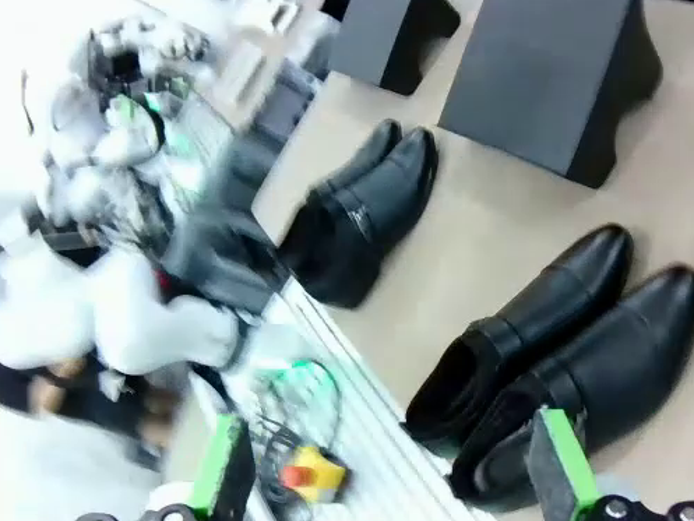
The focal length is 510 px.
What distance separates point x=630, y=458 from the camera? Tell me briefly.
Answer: From the lens, point x=630, y=458 is about 14.0 in away.
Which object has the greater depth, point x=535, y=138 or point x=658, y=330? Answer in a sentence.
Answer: Of point x=535, y=138 and point x=658, y=330, the camera is farther from point x=535, y=138.
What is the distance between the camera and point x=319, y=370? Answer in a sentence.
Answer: From the viewpoint of this photo, point x=319, y=370 is 36.8 in away.
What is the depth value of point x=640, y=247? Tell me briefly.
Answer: The image puts point x=640, y=247 at a depth of 16.3 in.
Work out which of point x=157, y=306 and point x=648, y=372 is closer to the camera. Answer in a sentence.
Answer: Between point x=157, y=306 and point x=648, y=372, the one closer to the camera is point x=648, y=372.
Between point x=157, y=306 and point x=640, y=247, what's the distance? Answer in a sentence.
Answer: Taking depth into account, point x=157, y=306 and point x=640, y=247 are 28.7 in apart.
